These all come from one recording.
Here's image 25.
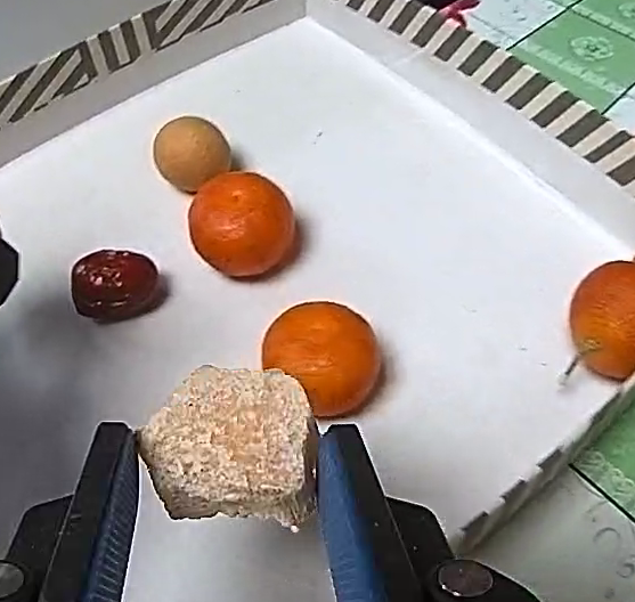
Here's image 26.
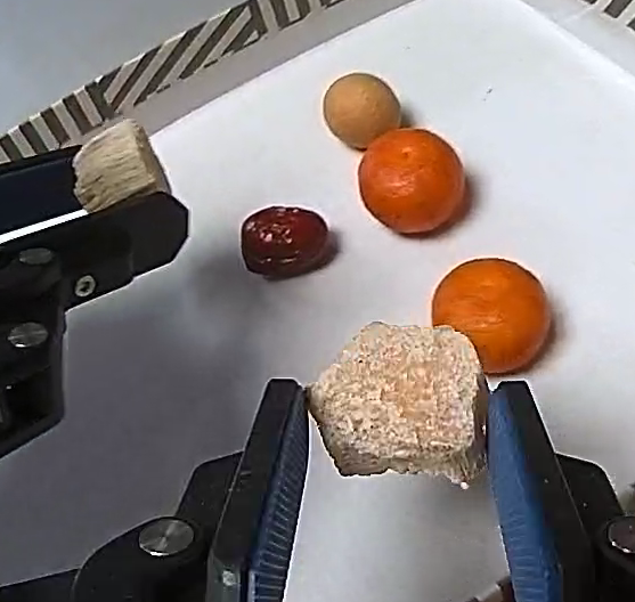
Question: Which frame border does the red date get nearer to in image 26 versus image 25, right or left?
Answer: right

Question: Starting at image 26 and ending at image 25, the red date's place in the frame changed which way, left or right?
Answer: left

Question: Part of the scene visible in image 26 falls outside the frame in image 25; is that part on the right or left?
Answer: left

